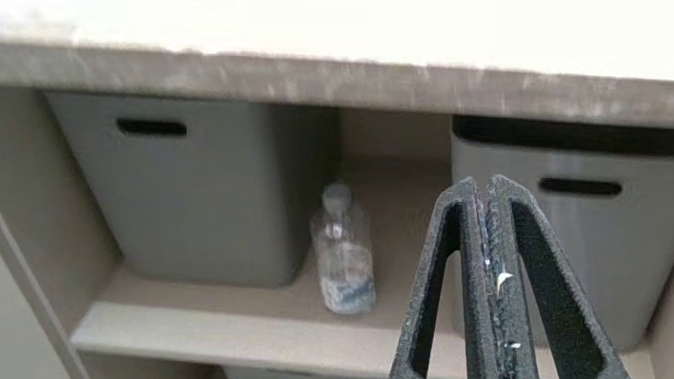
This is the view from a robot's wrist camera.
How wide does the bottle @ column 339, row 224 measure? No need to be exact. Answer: I'd put it at 65 millimeters.
